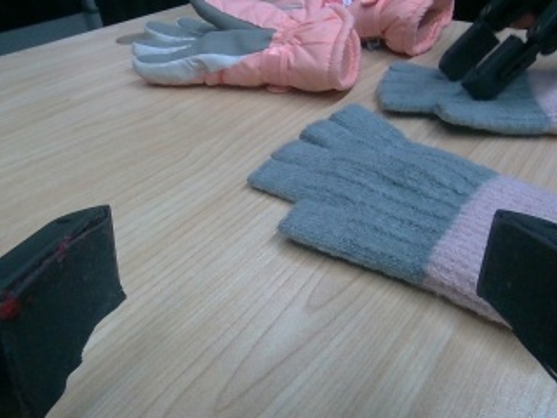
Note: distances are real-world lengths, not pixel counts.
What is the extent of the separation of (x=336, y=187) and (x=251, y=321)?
0.268 feet

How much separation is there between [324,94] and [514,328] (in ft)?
0.815

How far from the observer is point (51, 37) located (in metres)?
1.444

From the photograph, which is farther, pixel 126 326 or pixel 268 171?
pixel 268 171

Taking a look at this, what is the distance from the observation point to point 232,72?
0.299m

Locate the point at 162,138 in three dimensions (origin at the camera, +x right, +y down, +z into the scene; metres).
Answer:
(-0.080, -0.049, 0.258)

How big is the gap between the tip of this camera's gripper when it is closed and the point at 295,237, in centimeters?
5.8

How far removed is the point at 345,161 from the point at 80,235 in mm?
157

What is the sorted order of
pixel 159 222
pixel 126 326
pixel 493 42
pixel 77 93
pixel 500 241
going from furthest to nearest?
pixel 77 93 → pixel 493 42 → pixel 159 222 → pixel 126 326 → pixel 500 241

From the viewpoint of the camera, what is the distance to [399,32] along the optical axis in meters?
0.342

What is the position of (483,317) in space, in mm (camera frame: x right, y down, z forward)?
(77, 41, 146)

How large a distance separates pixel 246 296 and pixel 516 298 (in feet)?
0.323

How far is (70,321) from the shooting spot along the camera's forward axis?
70 mm

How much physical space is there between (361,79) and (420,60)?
0.075m

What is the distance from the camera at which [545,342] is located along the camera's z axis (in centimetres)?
7.6

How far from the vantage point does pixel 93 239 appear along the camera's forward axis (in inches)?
3.10

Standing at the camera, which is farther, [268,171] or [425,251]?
[268,171]

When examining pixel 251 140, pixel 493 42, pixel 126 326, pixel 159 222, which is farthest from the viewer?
pixel 493 42

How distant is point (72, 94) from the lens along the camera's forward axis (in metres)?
0.325

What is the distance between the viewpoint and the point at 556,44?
0.231m

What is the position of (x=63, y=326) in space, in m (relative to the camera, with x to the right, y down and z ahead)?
(-0.040, 0.022, 0.068)

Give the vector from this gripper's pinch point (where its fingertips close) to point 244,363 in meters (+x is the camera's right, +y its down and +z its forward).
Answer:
(-0.017, 0.047, 0.019)

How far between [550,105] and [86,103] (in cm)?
34.0

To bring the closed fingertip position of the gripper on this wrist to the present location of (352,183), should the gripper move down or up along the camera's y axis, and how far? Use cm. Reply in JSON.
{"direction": "up", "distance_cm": 2.0}

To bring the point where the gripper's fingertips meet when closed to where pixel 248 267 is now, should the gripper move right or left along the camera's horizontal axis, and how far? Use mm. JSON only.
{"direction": "left", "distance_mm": 18}

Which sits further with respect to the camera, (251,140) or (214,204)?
(251,140)

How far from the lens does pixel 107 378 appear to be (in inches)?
5.09
